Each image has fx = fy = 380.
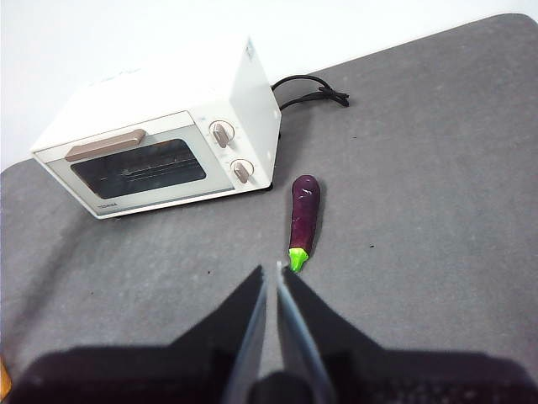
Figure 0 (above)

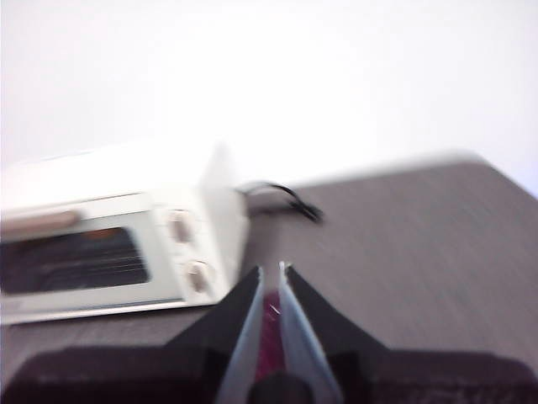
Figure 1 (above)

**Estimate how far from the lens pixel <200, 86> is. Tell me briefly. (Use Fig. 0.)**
Close to 55.2 cm.

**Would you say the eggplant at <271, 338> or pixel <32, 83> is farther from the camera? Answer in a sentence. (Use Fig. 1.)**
It's pixel <32, 83>.

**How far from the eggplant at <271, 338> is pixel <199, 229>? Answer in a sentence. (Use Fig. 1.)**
I get 14.8 cm.

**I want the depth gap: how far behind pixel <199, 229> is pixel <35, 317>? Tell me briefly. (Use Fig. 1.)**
Estimated 7.7 cm.

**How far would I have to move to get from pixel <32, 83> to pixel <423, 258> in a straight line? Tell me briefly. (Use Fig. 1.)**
~78.5 cm

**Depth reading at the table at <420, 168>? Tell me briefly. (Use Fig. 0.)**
About 57.8 cm.

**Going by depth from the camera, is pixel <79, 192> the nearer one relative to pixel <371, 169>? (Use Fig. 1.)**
Yes

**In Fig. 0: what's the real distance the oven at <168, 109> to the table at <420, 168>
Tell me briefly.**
~38.2 cm

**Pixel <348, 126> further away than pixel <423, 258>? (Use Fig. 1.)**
Yes

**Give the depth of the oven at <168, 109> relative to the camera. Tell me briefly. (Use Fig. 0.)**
About 53.6 cm.

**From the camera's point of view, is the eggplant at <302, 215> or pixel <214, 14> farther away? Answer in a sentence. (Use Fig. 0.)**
It would be pixel <214, 14>.

